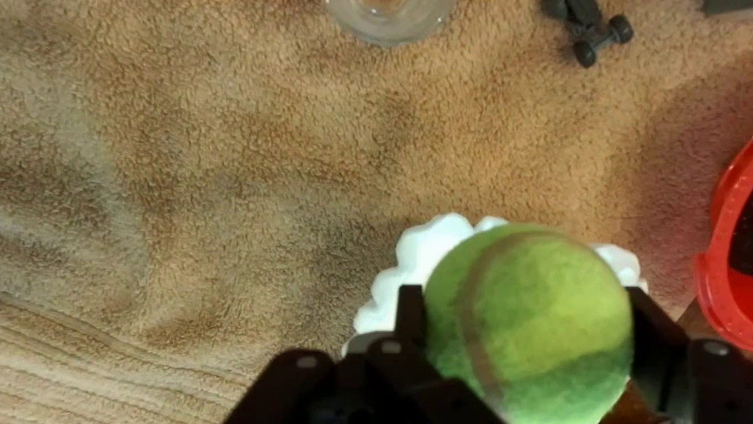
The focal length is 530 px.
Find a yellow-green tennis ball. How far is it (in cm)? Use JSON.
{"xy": [529, 315], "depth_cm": 13.6}
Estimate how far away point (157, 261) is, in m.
0.269
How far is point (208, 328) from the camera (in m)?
0.289
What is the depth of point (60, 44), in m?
0.230
